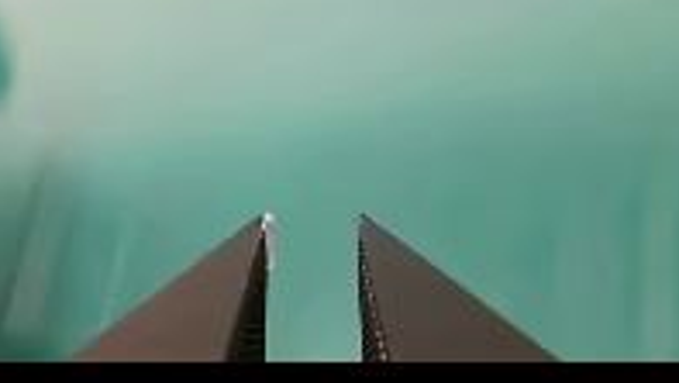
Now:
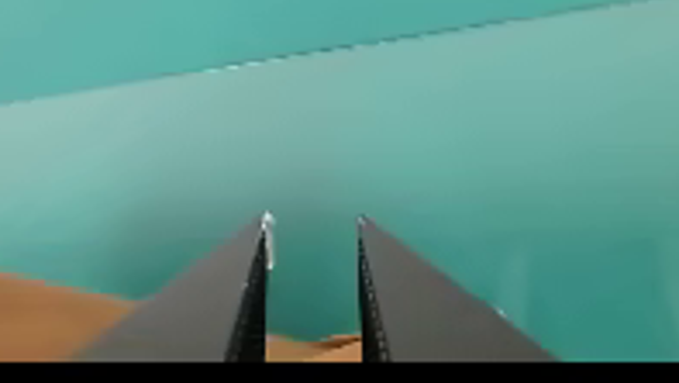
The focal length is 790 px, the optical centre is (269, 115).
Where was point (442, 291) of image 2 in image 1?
on the gripper
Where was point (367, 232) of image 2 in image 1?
on the gripper
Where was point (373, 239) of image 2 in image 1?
on the gripper
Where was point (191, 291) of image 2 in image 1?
on the gripper
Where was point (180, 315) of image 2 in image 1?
on the gripper
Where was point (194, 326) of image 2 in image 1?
on the gripper
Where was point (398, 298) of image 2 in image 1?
on the gripper
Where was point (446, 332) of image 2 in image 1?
on the gripper
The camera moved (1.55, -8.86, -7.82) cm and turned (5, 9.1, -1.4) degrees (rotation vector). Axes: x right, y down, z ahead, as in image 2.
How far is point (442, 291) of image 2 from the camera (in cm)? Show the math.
Match in image 1: it moves with the camera, so can't triangulate
Estimated depth ≈ 14.9 cm
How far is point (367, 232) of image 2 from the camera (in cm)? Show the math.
Match in image 1: it moves with the camera, so can't triangulate
Estimated depth ≈ 18.8 cm
